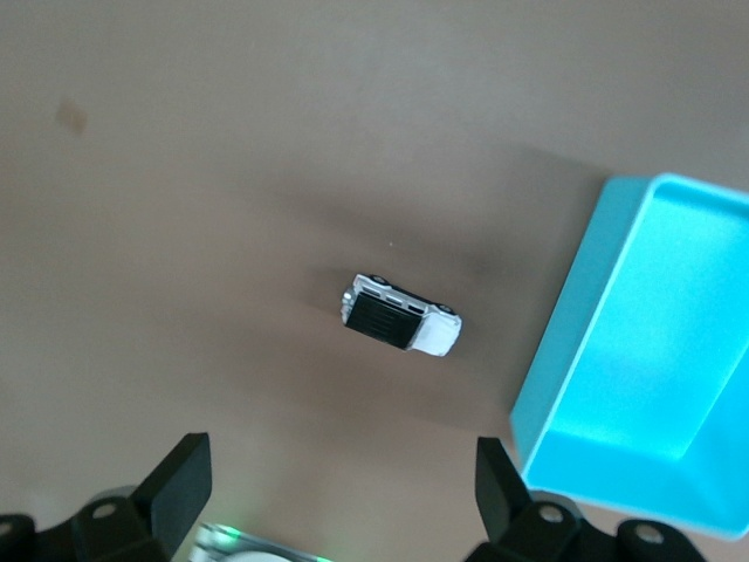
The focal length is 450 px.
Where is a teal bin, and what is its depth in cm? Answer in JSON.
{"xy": [630, 416], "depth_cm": 53.7}
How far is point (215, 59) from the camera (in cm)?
43.9
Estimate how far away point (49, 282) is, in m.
0.522
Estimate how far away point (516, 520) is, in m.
0.104
